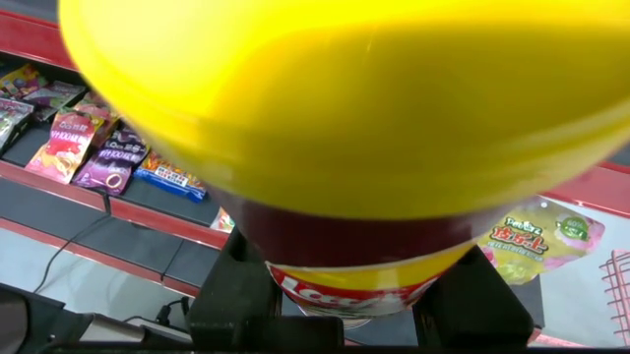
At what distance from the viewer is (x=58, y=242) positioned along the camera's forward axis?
1.03m

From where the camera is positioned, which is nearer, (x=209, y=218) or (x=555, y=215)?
(x=555, y=215)

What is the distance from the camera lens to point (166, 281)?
3.255 ft

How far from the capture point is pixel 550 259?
513 mm

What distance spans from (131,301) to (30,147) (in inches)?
20.81

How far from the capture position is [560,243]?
0.49m

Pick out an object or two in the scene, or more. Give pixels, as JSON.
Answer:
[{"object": "yellow lid", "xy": [335, 99]}]

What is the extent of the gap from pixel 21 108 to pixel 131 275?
0.56 meters

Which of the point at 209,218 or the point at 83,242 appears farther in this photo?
the point at 83,242

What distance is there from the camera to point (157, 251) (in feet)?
3.32

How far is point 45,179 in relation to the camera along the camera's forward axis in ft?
2.29

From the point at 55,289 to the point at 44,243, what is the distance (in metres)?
0.16

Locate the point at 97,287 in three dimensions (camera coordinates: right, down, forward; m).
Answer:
(-0.665, 0.337, 1.015)

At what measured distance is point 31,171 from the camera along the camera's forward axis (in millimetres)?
701

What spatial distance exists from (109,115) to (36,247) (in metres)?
0.64

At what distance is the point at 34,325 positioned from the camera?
0.975 feet

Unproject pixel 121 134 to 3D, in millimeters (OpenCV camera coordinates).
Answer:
(-436, -105, 745)

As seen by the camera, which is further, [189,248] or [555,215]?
[189,248]
